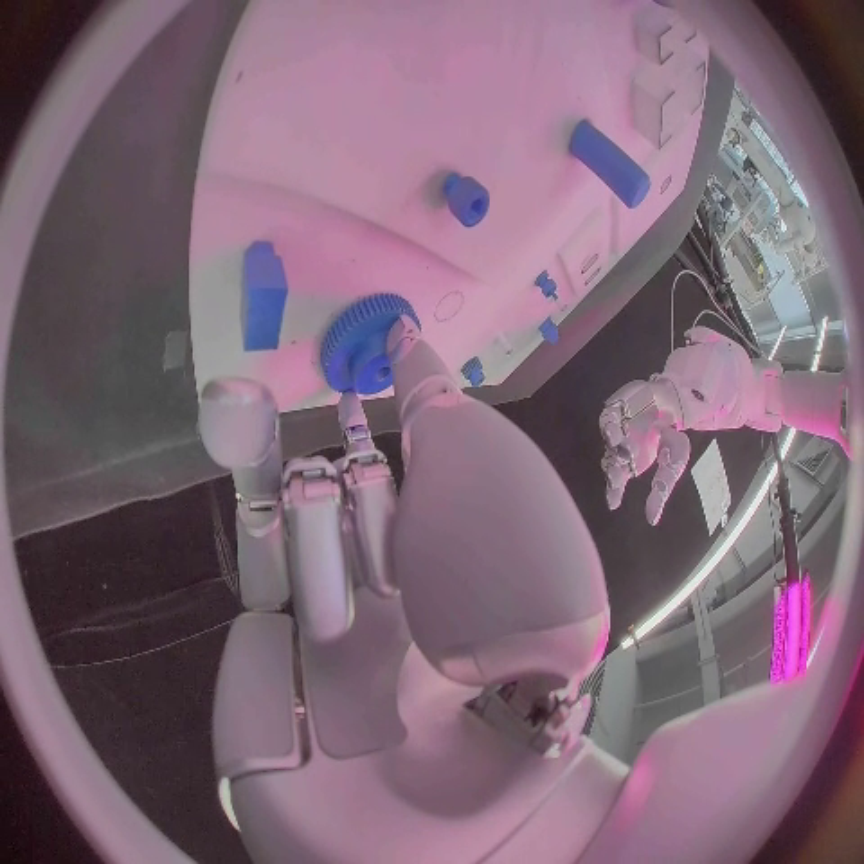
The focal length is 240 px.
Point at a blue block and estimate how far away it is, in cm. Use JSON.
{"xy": [263, 292], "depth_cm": 5.7}
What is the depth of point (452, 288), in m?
0.145
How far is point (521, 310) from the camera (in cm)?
22.3
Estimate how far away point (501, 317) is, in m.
0.213
